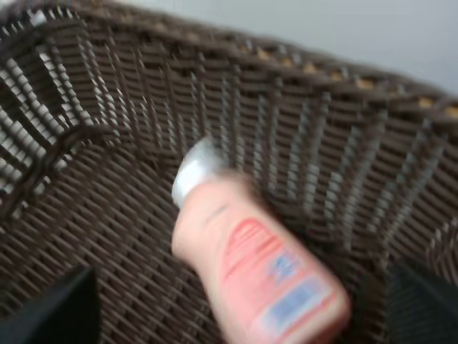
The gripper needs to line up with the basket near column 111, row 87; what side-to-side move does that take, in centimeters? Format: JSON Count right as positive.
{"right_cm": -7.7}

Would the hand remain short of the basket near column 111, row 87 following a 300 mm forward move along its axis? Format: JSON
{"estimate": false}

